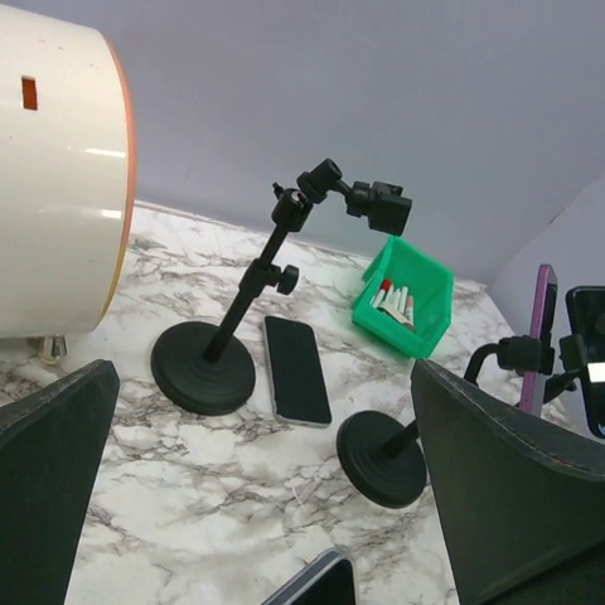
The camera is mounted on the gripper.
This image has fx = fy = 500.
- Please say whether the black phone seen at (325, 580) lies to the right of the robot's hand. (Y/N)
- Y
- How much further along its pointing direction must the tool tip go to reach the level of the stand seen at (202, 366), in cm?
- around 19.5 centimetres
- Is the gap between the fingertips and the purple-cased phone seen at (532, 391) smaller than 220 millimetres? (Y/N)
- N
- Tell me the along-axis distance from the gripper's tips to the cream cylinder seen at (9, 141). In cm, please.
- around 16.8 centimetres
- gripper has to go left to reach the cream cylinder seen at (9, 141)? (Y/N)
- Y
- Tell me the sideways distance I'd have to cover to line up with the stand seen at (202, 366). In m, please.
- left: 0.078 metres
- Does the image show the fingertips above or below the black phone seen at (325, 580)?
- above
